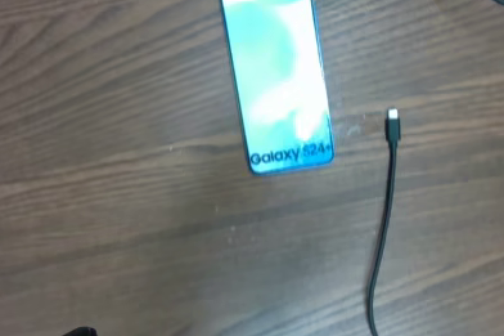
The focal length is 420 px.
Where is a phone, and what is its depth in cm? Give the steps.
Pixel: (268, 4)
Endpoints: (234, 80), (322, 66)
Span in the image = √((322 - 234)² + (80 - 66)²) = 89 px
Real span ≈ 7.4 cm
Depth = focal length · real span / span in the image = 420 · 7.4 / 89 = 34.9 cm
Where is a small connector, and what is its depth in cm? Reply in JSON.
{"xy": [394, 120], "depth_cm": 36.6}
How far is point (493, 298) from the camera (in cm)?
40.6
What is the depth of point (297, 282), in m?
0.390
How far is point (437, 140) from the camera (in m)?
0.377
